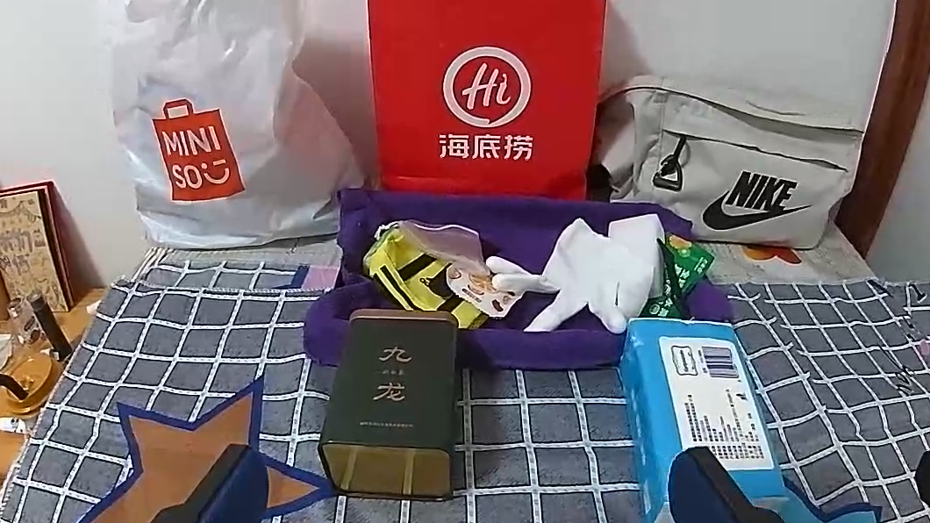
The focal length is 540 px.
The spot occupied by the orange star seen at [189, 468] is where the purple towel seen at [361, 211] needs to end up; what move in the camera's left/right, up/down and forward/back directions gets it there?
left by 91 millimetres; down by 211 millimetres; back by 199 millimetres
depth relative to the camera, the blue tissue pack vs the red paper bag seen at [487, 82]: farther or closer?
closer
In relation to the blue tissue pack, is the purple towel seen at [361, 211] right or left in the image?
left
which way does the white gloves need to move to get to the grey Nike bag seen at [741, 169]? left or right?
right
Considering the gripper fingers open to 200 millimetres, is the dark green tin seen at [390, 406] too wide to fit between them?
no
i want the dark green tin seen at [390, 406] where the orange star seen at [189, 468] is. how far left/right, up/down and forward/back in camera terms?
left by 153 millimetres; down by 56 millimetres; forward by 18 millimetres
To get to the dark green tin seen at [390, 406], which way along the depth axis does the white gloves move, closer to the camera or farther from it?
closer
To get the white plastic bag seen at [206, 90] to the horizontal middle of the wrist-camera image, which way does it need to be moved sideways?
right
